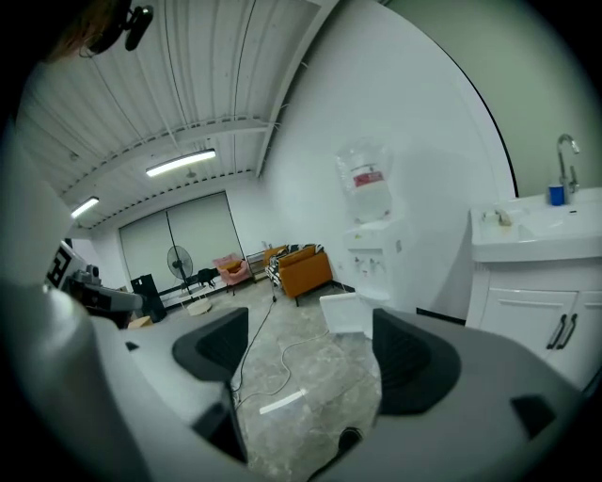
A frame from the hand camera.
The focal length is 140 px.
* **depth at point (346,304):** 3 feet
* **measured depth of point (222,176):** 11 feet
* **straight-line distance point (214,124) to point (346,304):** 9 feet
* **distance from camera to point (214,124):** 5 feet
